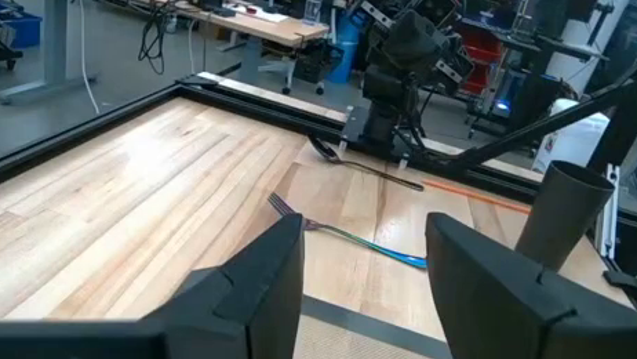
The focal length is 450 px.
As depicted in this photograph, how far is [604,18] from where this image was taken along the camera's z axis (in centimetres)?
343.8

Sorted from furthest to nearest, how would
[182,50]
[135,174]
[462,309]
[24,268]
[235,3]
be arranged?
[182,50] > [235,3] > [135,174] > [24,268] > [462,309]

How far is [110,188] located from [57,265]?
13.4cm

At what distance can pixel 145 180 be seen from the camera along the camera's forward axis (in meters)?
0.528

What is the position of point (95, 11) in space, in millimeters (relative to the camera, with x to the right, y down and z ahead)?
(-2215, -1668, 4387)

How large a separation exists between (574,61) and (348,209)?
12.458 feet

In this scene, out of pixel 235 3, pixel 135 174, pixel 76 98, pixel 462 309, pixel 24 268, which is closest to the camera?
pixel 462 309

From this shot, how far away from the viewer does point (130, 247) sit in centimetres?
42.2

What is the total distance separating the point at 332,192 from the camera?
61.3 cm

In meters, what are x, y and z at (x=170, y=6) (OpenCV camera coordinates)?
(-0.638, -0.746, 1.897)

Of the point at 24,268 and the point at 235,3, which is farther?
the point at 235,3

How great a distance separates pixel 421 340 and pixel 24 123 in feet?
8.077

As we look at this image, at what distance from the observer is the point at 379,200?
0.625 meters

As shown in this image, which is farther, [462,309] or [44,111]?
[44,111]

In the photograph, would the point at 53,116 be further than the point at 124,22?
No

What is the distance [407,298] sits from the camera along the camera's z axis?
1.486 ft

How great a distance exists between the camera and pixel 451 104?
14.326 feet

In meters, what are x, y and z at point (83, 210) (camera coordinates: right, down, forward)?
(-0.235, 0.031, 0.451)

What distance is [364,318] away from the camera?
0.414m

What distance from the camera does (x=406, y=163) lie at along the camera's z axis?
746mm

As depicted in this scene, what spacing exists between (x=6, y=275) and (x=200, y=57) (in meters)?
3.482

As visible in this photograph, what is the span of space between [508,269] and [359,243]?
0.452 metres

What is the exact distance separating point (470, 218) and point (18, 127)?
232.3 centimetres
